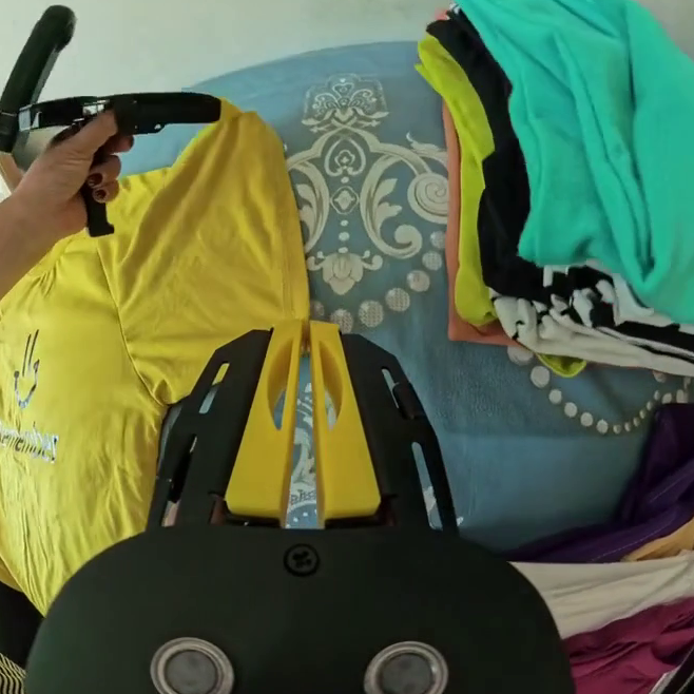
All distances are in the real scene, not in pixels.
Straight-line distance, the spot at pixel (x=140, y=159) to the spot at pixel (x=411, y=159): 17 inches.
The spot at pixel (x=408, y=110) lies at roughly 11 inches from the camera.
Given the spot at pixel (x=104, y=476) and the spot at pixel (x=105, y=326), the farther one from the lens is the spot at pixel (x=105, y=326).
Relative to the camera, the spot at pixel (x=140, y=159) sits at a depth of 14 inches.
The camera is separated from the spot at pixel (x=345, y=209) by 10 inches.
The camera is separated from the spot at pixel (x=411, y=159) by 10 inches.
